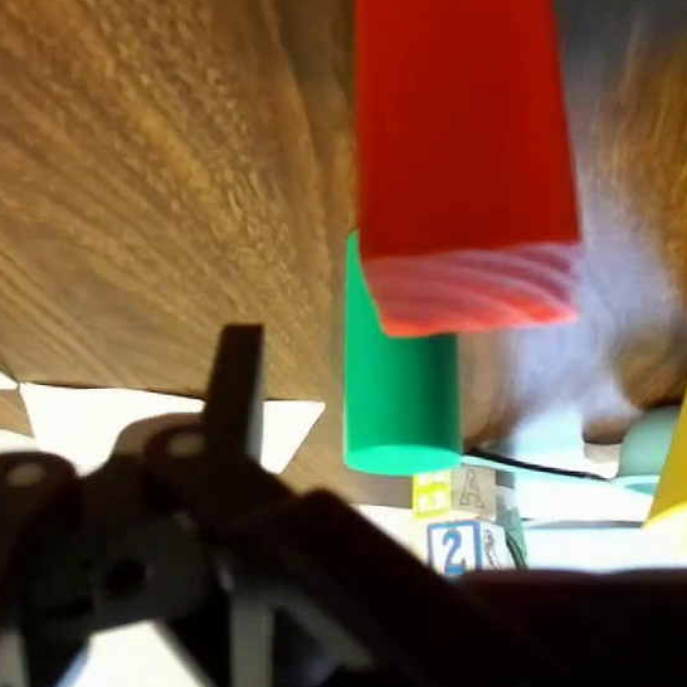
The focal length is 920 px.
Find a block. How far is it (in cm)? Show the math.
Location: (467, 185)
Edges: (356, 127), (564, 110)
Size in the image = sqrt((564 - 356)**2 + (127 - 110)**2) = 209 px
Real size ~ 2.8 cm
Distance = focal length * real size / size in the image = 920 * 2.8 / 209 = 12.3 cm
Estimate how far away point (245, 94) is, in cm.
19.0
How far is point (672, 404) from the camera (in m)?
0.384
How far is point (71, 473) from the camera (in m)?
0.111
